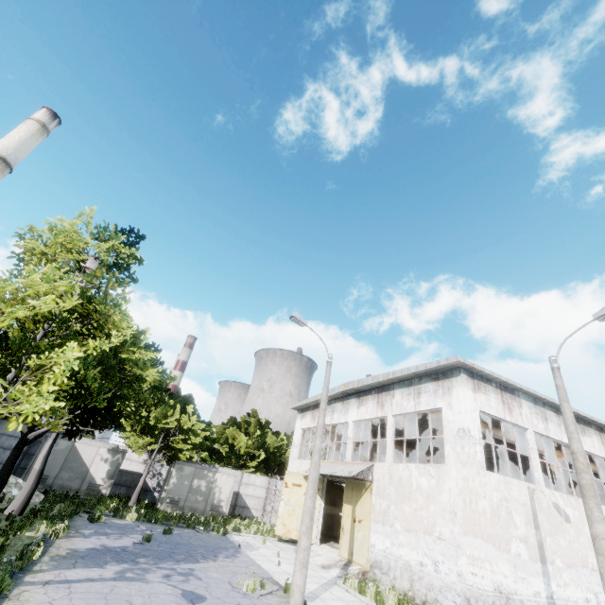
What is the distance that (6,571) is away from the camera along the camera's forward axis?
23.2 ft

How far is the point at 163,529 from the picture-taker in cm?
1711

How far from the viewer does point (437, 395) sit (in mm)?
15852

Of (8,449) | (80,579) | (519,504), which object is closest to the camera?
(80,579)

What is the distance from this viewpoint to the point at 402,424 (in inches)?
1058

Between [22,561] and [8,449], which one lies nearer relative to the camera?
[22,561]

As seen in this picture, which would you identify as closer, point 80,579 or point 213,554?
point 80,579

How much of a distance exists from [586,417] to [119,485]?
33936 millimetres

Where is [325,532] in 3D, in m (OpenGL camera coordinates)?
(2.02, -20.09, -26.41)

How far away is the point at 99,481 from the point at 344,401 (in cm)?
1870

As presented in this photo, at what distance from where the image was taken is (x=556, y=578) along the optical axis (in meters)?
12.6

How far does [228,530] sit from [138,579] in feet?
44.2

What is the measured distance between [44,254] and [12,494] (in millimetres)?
16244

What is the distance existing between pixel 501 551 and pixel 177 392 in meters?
27.2

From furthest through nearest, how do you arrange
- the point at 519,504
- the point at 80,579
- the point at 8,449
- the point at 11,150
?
the point at 11,150 > the point at 8,449 > the point at 519,504 > the point at 80,579

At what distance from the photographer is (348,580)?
13.5 metres

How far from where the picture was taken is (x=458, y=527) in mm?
12438

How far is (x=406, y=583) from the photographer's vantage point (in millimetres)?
13445

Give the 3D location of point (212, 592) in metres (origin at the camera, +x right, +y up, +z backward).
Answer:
(-2.91, -9.34, -9.75)

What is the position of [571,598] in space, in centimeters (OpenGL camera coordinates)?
(1114, -1228, -1253)

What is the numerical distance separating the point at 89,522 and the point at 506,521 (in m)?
19.4

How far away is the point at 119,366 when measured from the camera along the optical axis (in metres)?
12.6
